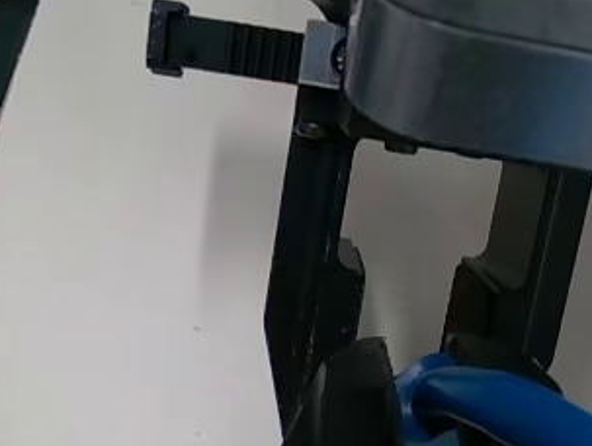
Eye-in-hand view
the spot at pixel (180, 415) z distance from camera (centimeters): 16
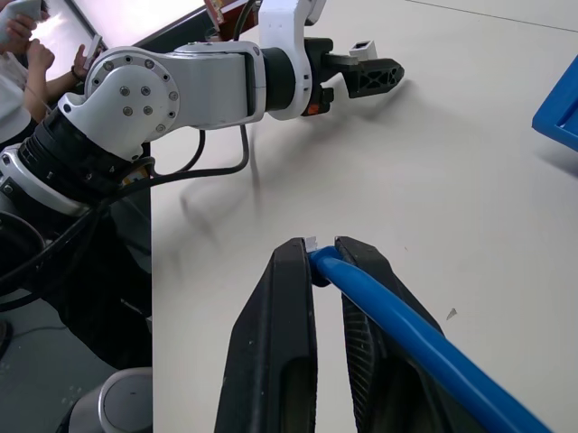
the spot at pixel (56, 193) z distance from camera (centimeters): 24
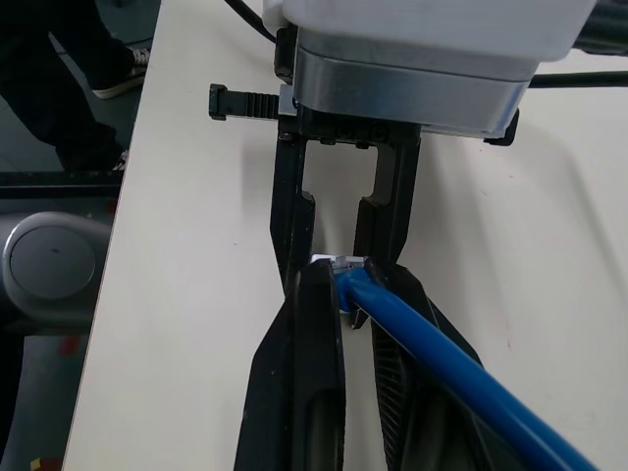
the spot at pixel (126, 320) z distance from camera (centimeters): 16
